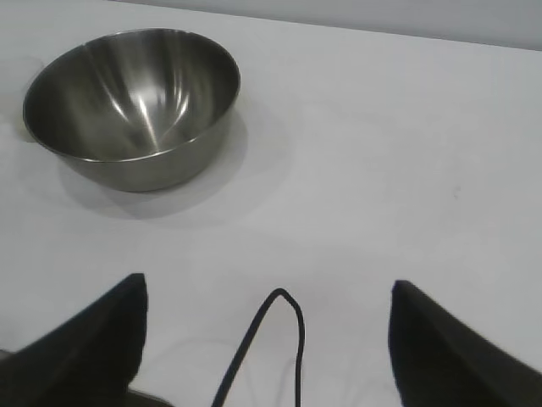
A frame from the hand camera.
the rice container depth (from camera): 0.523 metres
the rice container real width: 0.201 metres
